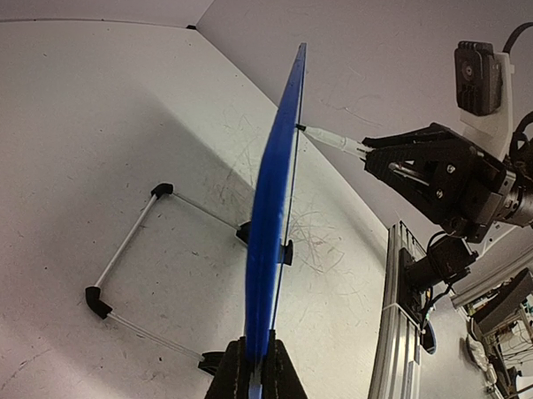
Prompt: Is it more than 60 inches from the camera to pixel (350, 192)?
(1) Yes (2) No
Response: 2

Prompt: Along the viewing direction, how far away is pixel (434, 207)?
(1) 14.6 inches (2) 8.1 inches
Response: 2

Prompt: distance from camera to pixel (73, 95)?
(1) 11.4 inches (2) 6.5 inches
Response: 1

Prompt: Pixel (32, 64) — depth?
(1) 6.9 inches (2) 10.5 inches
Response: 2

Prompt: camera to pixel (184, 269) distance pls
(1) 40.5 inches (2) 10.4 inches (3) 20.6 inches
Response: 2

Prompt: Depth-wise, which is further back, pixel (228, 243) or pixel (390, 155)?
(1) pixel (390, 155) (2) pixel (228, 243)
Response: 2

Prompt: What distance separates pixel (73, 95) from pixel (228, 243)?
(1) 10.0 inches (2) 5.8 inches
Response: 1

